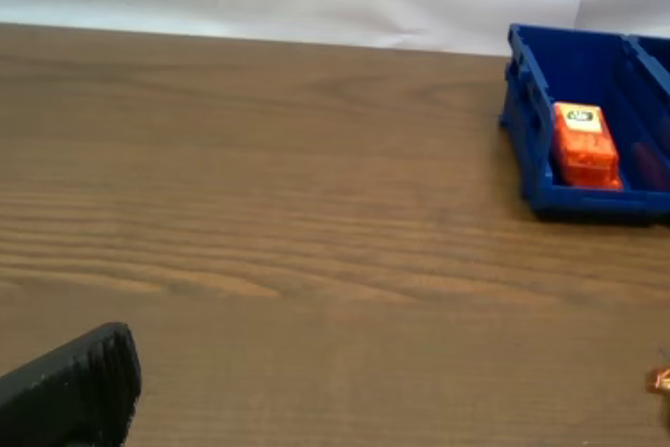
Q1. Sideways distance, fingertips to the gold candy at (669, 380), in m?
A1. right: 0.123 m

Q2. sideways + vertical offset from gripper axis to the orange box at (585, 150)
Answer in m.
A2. right: 0.104 m and down: 0.101 m

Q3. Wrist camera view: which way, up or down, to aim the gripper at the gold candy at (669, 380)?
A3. down

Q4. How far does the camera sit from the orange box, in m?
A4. about 0.393 m

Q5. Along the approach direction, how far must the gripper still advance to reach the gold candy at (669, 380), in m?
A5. about 0.143 m

